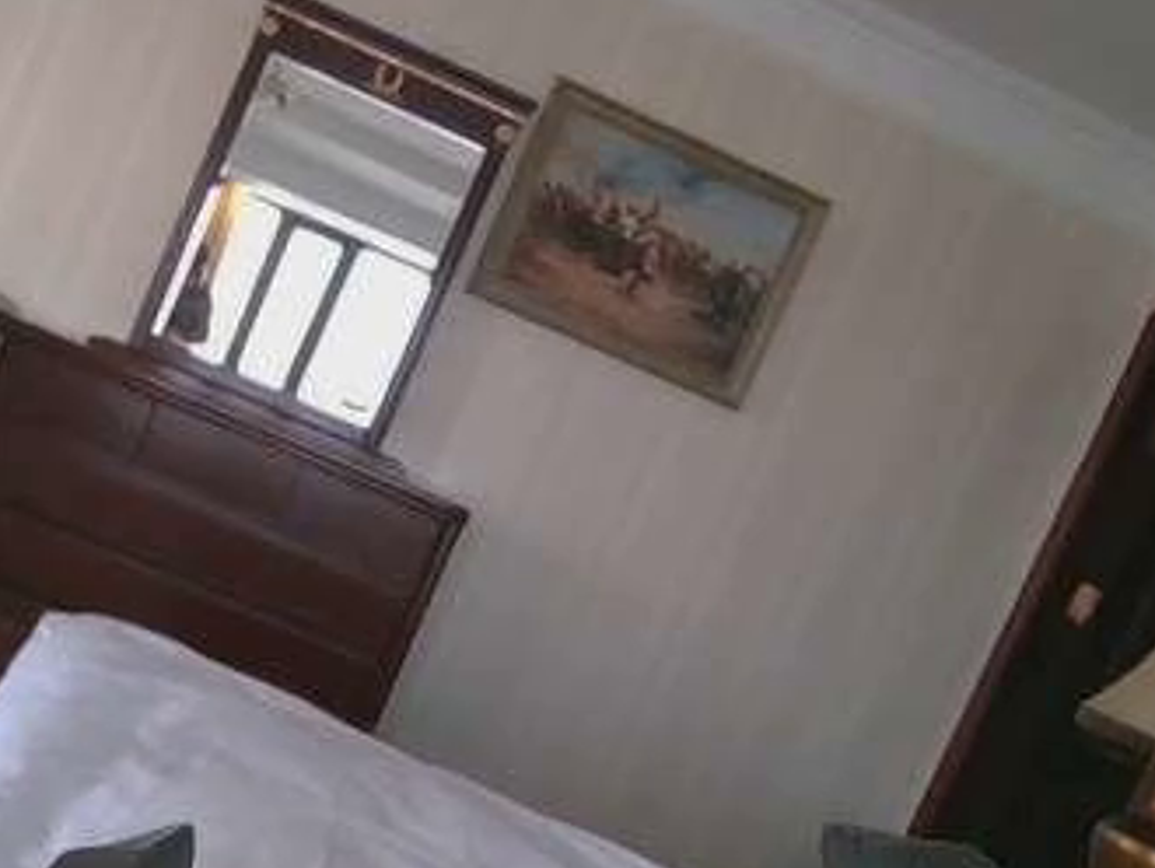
the framed painting at column 635, row 239, width
Use feet. Leave out the unit.

2.6

Of the two, the dark wooden dresser at column 106, row 484 and the framed painting at column 635, row 239, which is closest to the camera?

dark wooden dresser

How far apart are the framed painting at column 635, row 239 and the dark wooden dresser at column 106, row 484 in real space, point to point? Use feet. Leave out the unit.

5.0

